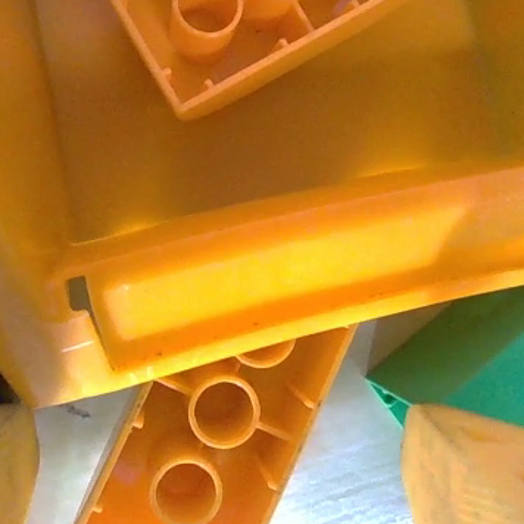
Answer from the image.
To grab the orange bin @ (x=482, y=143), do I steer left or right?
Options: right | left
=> right
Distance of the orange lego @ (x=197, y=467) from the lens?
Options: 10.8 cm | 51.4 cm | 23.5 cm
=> 10.8 cm
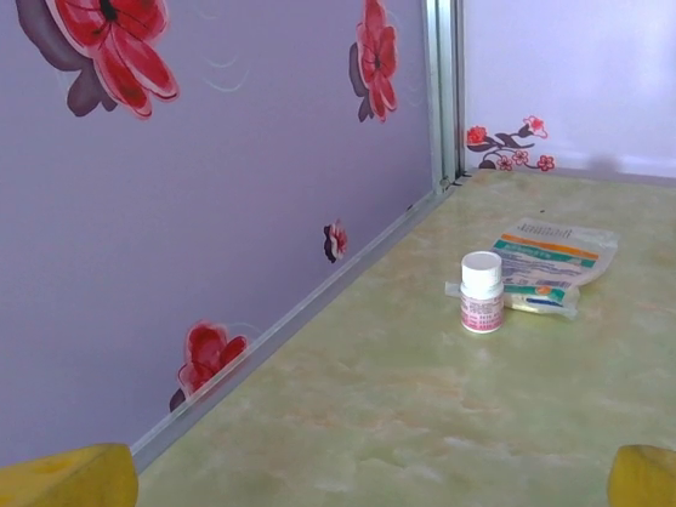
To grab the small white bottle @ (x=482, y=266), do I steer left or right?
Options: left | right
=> right
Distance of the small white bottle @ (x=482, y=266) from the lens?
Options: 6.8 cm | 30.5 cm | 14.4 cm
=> 30.5 cm
